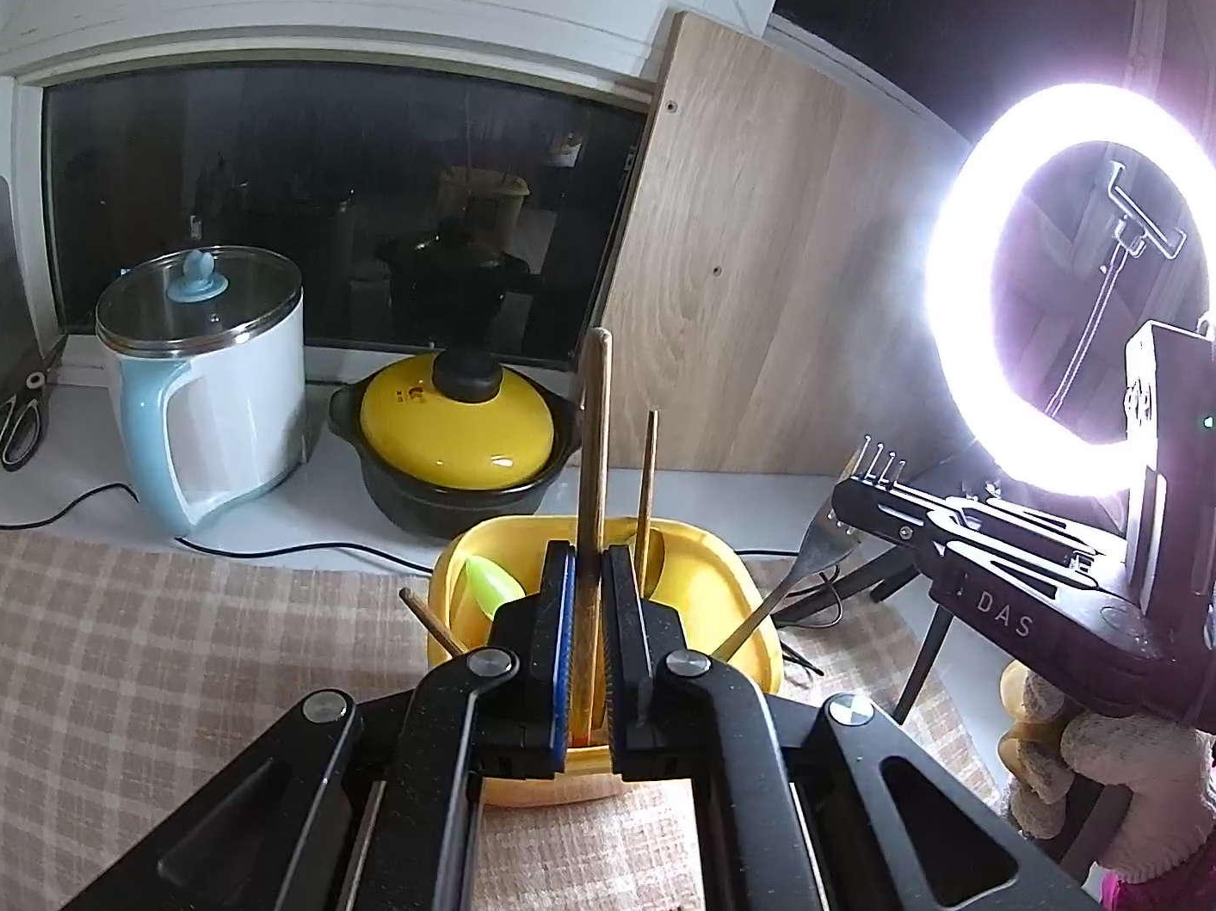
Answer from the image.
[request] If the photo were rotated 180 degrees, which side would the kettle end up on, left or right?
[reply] Right
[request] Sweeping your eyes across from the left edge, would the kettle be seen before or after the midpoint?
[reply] Before
